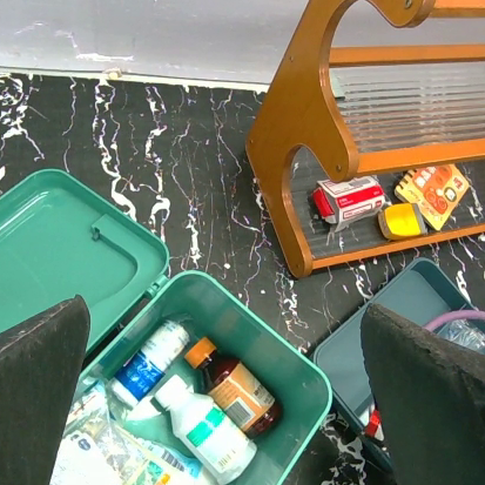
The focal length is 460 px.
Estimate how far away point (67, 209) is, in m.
0.409
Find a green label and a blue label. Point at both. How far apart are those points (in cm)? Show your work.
Green label: at (203, 430), depth: about 39.2 cm
Blue label: at (140, 375), depth: about 41.2 cm
Gap in the image plane: about 7.1 cm
Depth gap = 41.2 - 39.2 = 2.0 cm
Straight-line distance = sqrt(gap in the image plane^2 + depth gap^2) = sqrt(7.1^2 + 2.0^2) = 7.4 cm
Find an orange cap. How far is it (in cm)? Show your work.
Position in the image: (203, 348)
Edge pixels: (189, 363), (211, 341)
Size in pixels = sqrt((211 - 189)^2 + (363 - 341)^2) = 31 px
Physical size: about 2.8 cm
Distance = focal length * physical size / size in pixels = 460 * 2.8 / 31 = 41.5 cm
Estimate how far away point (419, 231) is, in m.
0.567
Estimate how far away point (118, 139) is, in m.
0.542
